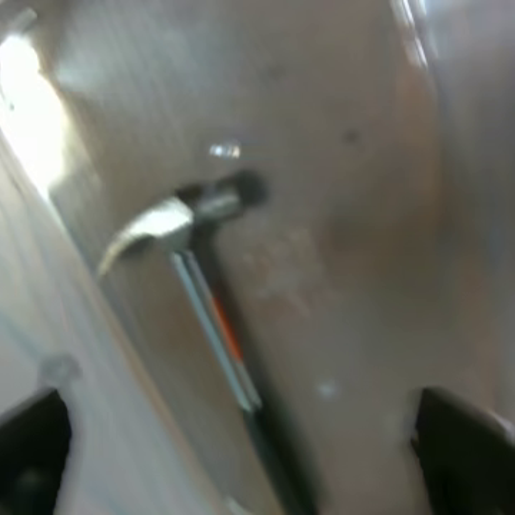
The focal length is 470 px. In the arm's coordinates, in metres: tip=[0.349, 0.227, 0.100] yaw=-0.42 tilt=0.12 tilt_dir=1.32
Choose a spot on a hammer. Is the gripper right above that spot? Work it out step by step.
Hammer: pixel (203, 205)
Where the gripper would land: (245, 258)
Error right in the picture ≈ -0.018 m
Error up in the picture ≈ 0.023 m
Picture right, in the arm's axes = (cos(yaw), sin(yaw)) = (cos(-0.42), sin(-0.42)) = (0.913, -0.408)
Picture up, in the arm's axes = (-sin(yaw), cos(yaw)) = (0.408, 0.913)
Move = error right * picture right + error up * picture up = -0.018 * (0.913, -0.408) + 0.023 * (0.408, 0.913) = (-0.007, 0.028) m
New position = tip + move = (0.349, 0.227) + (-0.007, 0.028) = (0.342, 0.255) m
Length of the move = sqrt((-0.007)^2 + 0.028^2) = 0.029 m
Lined up (within 0.02 m)? 0.029 >= 0.02, so no
